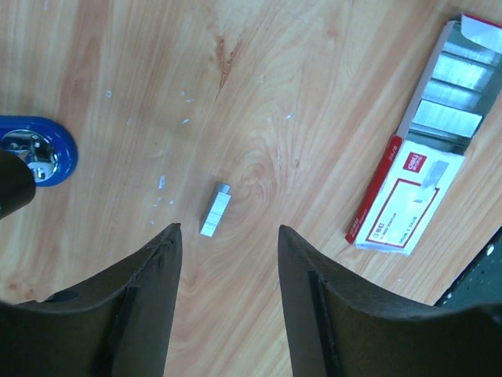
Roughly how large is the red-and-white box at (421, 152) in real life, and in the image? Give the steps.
Real size: about 12.7 cm
Edge pixels: (368, 248), (493, 23)
Size in the image = sqrt((493 - 368)^2 + (248 - 23)^2) = 257 px
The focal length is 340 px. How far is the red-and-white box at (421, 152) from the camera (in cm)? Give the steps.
Depth = focal length * real size / size in the image = 340 * 12.7 / 257 = 16.8 cm
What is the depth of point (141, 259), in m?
0.101
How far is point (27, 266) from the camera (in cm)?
21.2
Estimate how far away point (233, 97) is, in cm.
17.3
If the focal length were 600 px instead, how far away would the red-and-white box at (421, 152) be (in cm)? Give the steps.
Depth = focal length * real size / size in the image = 600 * 12.7 / 257 = 29.6 cm
